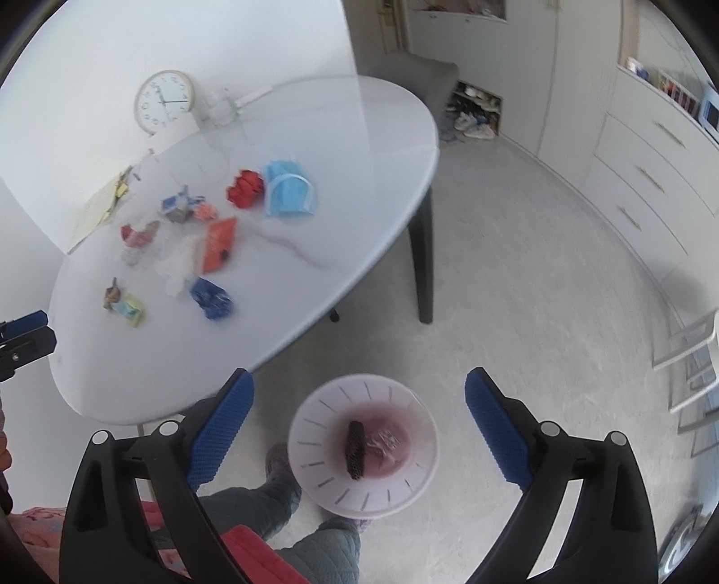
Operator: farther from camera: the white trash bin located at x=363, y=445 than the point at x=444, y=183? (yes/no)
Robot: no
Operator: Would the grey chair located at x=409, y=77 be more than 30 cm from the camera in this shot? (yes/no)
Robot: yes
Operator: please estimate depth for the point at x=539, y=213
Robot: 124.8 cm
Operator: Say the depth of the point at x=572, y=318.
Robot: 94.1 cm
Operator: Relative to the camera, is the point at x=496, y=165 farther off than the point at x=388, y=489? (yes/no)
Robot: yes
